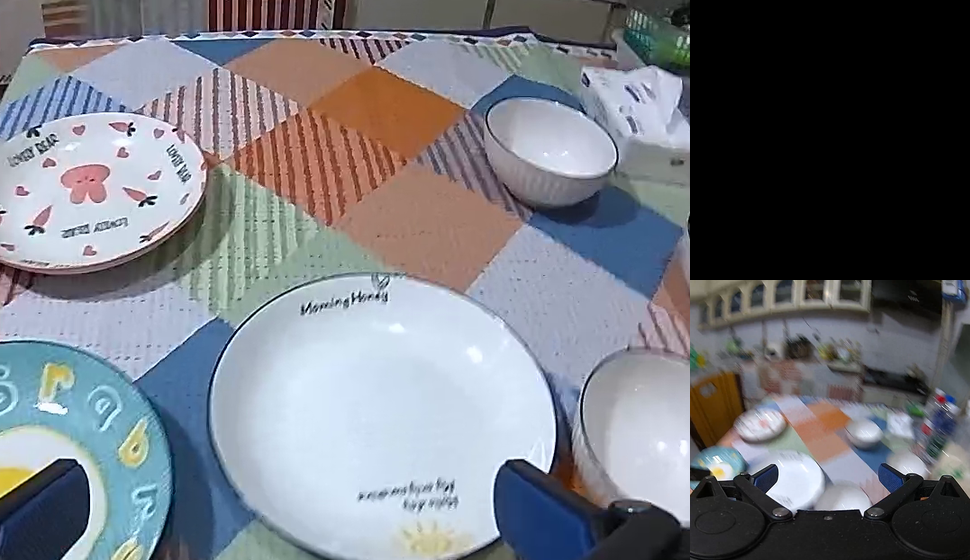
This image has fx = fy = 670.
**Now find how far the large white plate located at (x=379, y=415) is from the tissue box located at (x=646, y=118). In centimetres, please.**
approx. 42.2 cm

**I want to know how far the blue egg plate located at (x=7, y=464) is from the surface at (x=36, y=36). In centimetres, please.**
approx. 133.1 cm

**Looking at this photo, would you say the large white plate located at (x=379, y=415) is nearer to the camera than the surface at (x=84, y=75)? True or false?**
true

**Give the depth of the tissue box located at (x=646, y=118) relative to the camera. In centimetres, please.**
approx. 60.6 cm

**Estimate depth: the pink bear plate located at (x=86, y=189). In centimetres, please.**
approx. 52.2 cm

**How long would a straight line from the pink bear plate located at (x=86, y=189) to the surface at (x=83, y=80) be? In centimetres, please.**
approx. 21.0 cm

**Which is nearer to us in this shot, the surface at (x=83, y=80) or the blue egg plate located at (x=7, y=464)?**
the blue egg plate located at (x=7, y=464)

